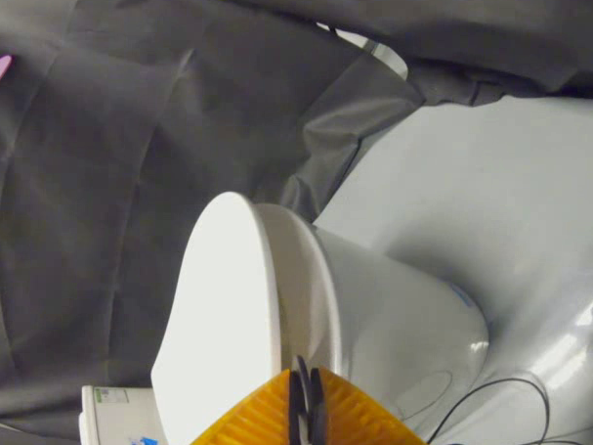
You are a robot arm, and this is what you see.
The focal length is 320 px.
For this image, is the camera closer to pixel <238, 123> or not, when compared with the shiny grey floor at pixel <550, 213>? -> no
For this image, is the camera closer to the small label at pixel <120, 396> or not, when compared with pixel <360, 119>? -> yes
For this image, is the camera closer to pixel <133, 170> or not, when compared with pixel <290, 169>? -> yes
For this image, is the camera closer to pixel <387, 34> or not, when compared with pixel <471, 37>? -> no
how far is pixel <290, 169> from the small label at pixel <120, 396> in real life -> 920 millimeters
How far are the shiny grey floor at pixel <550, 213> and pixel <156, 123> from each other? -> 1000 millimeters
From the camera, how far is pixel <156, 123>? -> 826 millimeters
